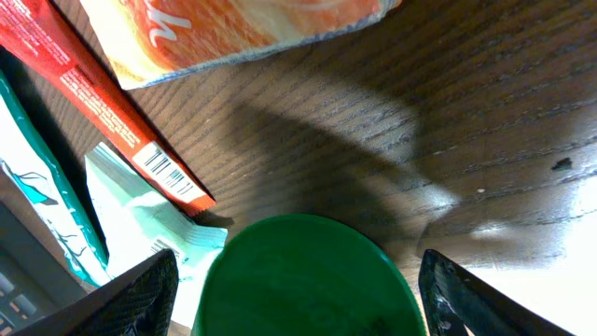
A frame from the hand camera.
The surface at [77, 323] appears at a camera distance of 2.2in.
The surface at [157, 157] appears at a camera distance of 5.3in.
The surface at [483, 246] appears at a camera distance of 3.4in.
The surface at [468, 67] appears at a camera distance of 2.7in.
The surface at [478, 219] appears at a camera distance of 3.3in.
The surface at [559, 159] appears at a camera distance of 2.7in.
